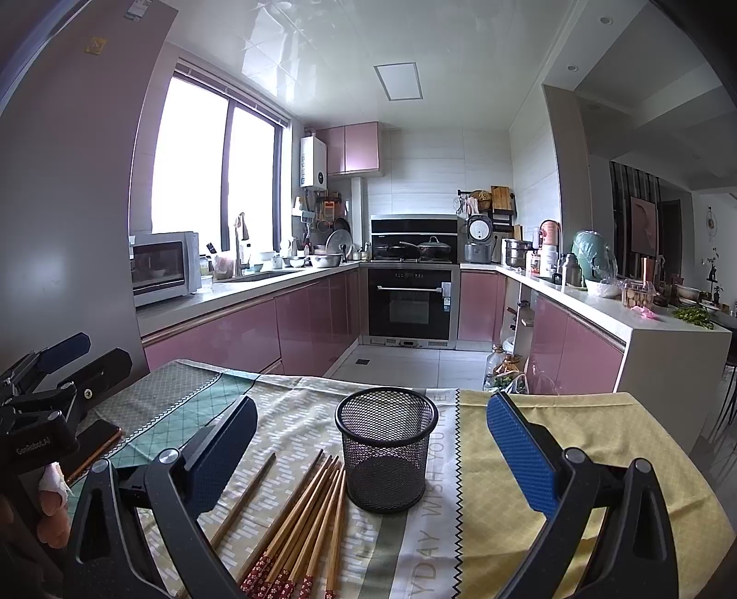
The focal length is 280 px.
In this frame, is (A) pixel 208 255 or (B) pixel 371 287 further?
(B) pixel 371 287

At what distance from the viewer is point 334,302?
2.075m

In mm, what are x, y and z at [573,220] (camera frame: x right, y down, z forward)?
(1321, -639, 1408)

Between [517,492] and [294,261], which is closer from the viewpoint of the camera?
[517,492]

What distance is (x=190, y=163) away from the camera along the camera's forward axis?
1299 millimetres

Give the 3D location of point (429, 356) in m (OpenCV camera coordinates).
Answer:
(0.517, 0.321, 2.406)

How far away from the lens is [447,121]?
2.292 meters

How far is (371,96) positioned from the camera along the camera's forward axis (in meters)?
1.858

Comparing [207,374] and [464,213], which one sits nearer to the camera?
[207,374]

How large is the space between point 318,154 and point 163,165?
1.658m

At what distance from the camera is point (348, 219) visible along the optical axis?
116.77 inches

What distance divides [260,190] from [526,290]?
2.196m

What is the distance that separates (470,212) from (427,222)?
47.3cm

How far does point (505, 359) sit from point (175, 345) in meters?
1.682

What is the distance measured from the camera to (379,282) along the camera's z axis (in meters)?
2.527

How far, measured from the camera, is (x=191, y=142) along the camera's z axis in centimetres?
125.5

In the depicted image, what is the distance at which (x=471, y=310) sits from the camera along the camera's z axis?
7.849 ft

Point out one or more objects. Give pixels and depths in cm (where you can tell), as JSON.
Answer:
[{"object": "cloth-covered table", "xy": [576, 443]}, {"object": "dark phone", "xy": [95, 445]}, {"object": "black mesh cup", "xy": [386, 456]}, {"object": "counter", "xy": [645, 332]}, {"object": "oven", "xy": [410, 309], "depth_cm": 253.3}]
